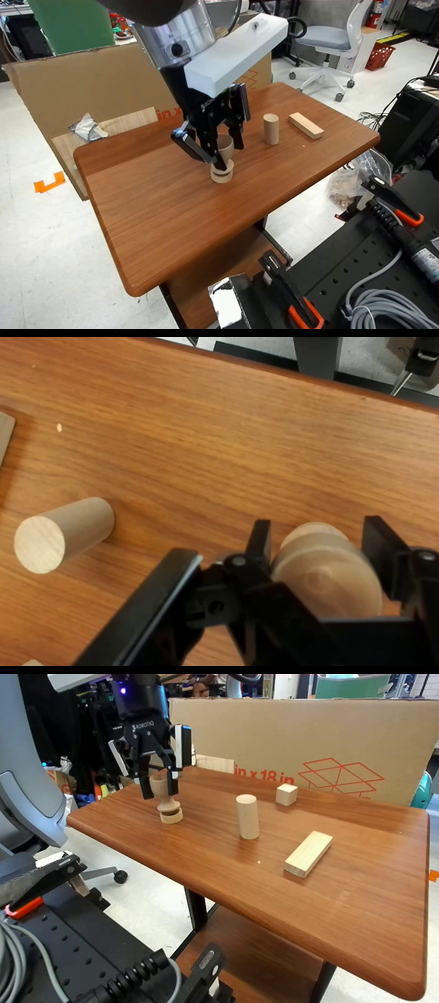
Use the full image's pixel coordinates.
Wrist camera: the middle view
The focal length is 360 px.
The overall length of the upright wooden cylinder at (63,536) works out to 6.7 cm.
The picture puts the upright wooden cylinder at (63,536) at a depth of 19.5 cm.
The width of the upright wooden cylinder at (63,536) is 3.0 cm.
